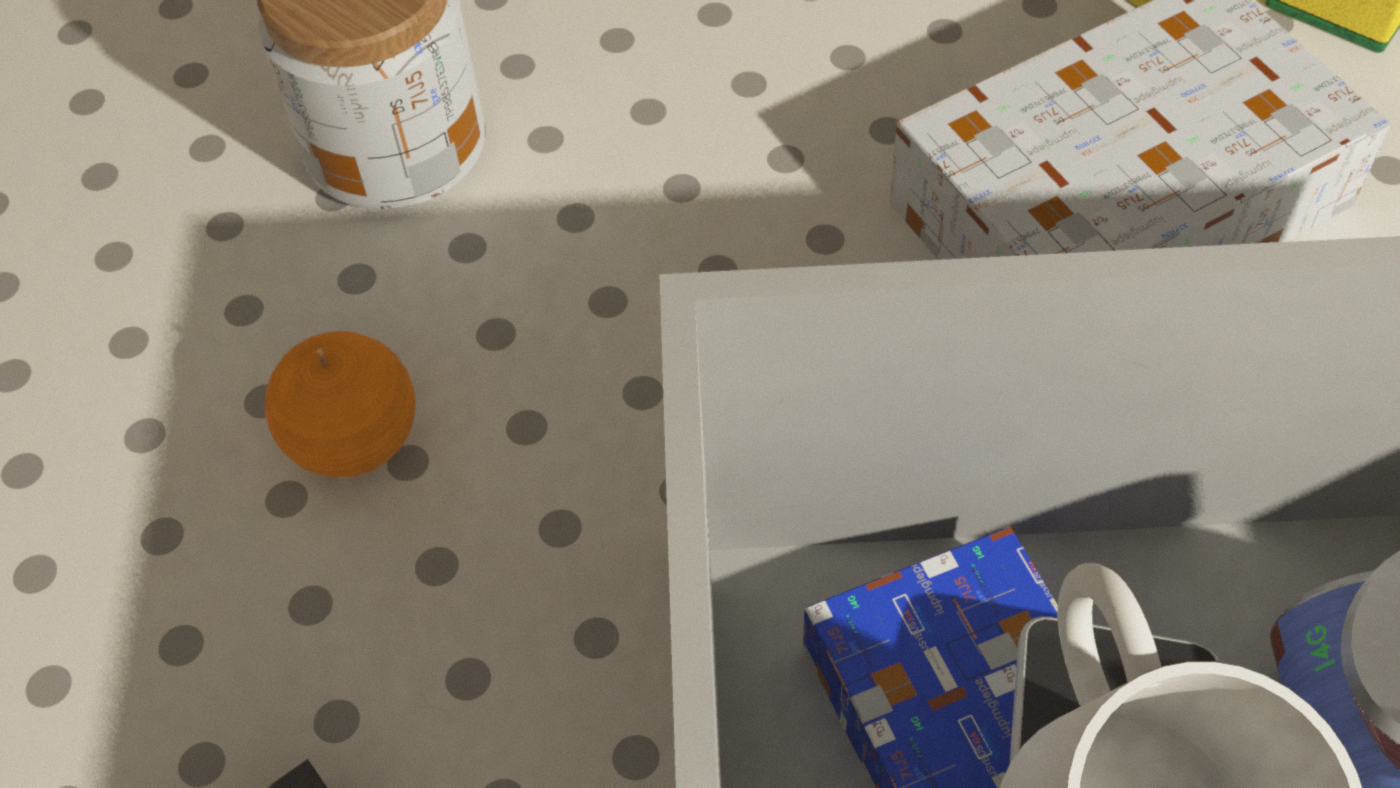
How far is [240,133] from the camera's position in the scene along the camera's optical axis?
795mm

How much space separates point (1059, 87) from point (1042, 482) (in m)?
0.195

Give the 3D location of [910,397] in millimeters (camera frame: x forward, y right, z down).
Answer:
(569, 73, 1)

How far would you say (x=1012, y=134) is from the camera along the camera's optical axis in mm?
703

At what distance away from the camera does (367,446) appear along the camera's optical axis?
0.651 meters

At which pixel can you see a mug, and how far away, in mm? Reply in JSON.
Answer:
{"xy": [1170, 715], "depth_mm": 492}

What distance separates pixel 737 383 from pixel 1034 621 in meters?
0.130

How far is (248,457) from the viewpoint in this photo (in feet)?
2.268

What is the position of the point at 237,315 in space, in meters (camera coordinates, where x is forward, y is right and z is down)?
(0.733, -0.207, -0.035)

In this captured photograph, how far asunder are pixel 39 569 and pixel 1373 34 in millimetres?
655

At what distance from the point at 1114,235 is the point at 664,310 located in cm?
24.2

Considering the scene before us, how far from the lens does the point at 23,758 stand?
0.620 m

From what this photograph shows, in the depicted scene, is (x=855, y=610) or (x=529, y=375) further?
(x=529, y=375)

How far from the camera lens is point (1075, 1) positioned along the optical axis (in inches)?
32.49

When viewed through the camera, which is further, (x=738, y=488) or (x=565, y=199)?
(x=565, y=199)

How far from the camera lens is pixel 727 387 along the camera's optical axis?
0.559 m

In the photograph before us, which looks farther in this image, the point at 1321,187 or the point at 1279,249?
the point at 1321,187

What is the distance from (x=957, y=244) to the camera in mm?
712
